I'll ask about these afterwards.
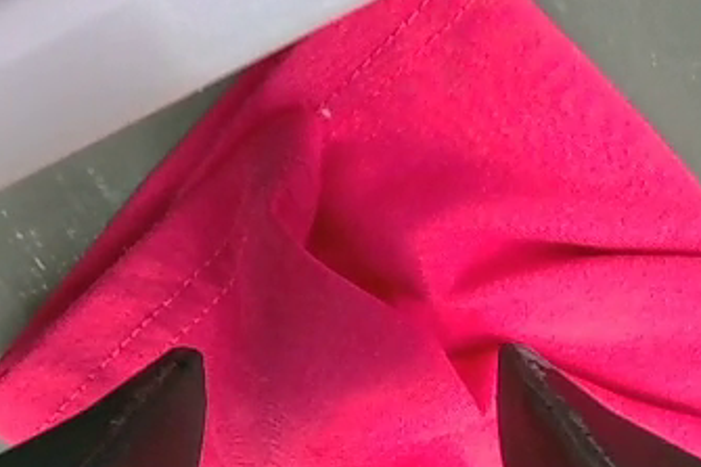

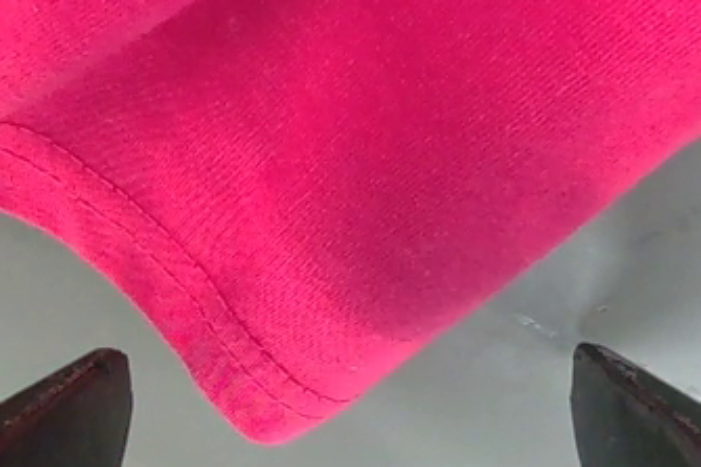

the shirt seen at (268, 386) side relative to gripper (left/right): Left.
